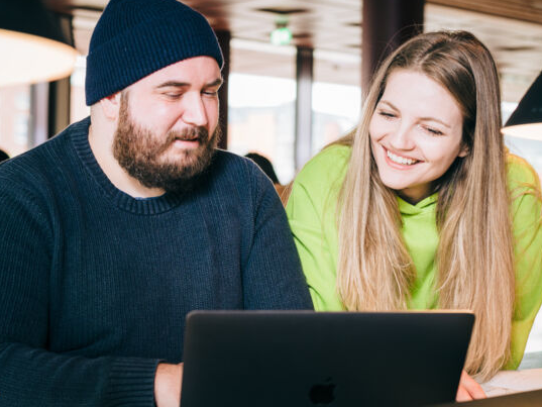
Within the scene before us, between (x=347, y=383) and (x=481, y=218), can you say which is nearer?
(x=347, y=383)

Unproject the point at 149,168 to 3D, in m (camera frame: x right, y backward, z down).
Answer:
(-0.23, -1.48, -0.07)

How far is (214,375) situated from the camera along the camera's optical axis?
89cm

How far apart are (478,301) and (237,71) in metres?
6.89

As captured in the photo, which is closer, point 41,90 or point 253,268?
point 253,268

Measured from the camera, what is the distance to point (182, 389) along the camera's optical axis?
89 centimetres

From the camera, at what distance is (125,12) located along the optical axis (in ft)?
5.13

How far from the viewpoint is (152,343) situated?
58.0 inches

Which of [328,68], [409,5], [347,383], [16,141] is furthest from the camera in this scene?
[328,68]

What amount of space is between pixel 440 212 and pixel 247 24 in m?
5.25

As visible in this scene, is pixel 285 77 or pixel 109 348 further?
pixel 285 77

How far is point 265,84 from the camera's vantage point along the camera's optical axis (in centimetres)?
862

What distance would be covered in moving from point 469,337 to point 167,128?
2.40 feet

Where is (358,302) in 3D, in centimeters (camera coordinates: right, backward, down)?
(20, -177, 23)

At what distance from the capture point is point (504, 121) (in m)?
1.92

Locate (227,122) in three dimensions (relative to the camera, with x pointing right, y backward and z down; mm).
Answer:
(-435, -7726, -810)

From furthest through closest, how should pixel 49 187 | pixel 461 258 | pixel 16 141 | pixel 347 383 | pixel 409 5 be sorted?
1. pixel 16 141
2. pixel 409 5
3. pixel 461 258
4. pixel 49 187
5. pixel 347 383

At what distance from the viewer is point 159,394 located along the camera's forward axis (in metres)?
1.19

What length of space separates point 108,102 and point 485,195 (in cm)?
92

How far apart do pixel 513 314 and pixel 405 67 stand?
2.14 ft

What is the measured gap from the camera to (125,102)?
1.52 meters

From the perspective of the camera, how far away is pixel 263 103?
832cm

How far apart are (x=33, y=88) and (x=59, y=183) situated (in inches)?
237
